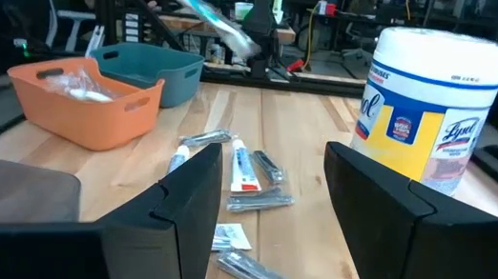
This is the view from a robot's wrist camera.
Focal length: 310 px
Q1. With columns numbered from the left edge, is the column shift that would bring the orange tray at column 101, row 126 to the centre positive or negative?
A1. positive

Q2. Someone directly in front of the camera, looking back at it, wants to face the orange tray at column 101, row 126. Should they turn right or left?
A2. right

